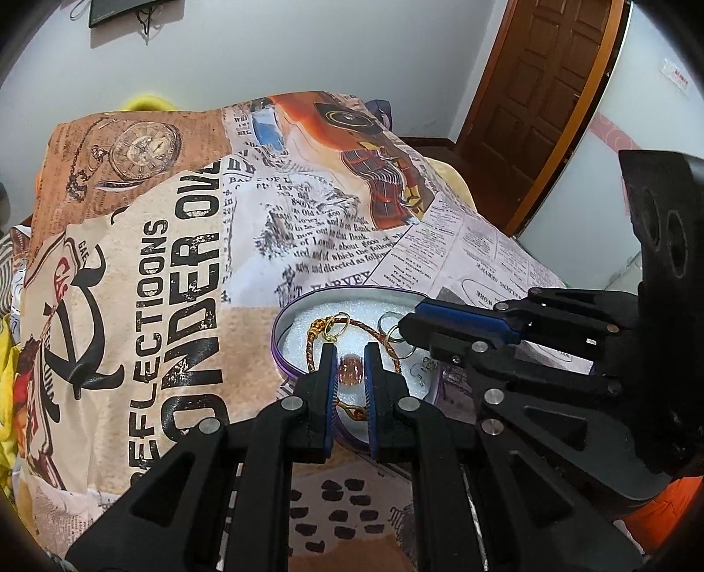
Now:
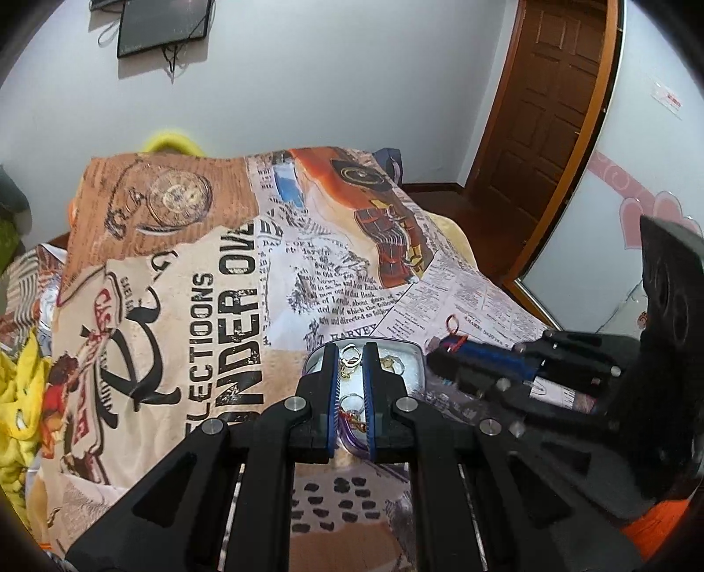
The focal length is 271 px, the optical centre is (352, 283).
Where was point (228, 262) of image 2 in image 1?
[186, 205]
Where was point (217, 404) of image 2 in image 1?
[163, 385]
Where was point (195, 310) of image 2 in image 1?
[144, 266]
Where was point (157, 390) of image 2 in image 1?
[98, 370]
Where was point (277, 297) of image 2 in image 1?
[243, 241]
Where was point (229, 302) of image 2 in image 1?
[184, 252]
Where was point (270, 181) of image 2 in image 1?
[247, 128]
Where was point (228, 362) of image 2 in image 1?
[178, 328]
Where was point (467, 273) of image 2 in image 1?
[472, 218]
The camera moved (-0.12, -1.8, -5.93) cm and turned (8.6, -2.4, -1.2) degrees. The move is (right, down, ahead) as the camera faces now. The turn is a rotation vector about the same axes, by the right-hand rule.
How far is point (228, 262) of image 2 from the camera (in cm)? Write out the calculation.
Match in image 1: (186, 205)
Lens distortion: too large to triangulate
Depth ≈ 27.2 cm
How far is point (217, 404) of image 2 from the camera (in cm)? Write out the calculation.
Match in image 1: (163, 385)
Lens distortion: too large to triangulate
Depth ≈ 17.1 cm
